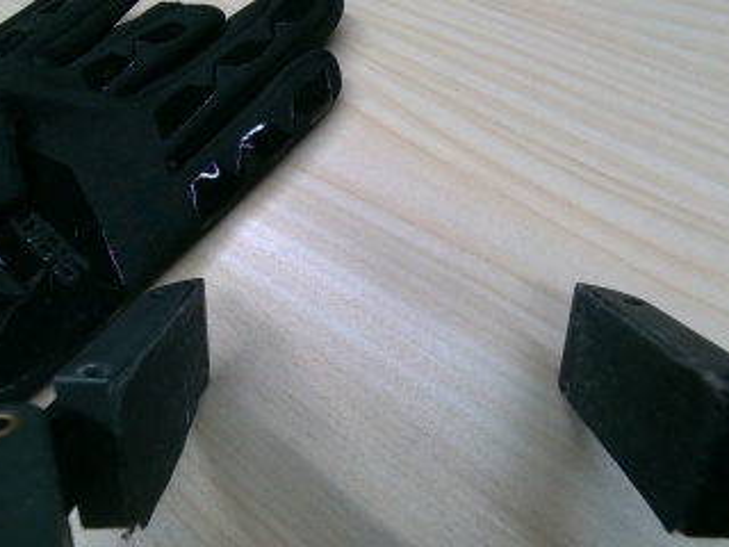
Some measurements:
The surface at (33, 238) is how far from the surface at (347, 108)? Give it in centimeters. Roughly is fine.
Approx. 9 centimeters.
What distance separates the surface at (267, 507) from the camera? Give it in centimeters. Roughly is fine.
Approx. 9 centimeters.
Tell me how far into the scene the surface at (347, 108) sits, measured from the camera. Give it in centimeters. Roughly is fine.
Approx. 15 centimeters.
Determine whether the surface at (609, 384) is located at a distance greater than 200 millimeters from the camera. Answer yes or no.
No.
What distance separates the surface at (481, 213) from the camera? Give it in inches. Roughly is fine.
Approx. 5 inches.
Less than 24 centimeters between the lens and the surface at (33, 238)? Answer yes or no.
Yes.
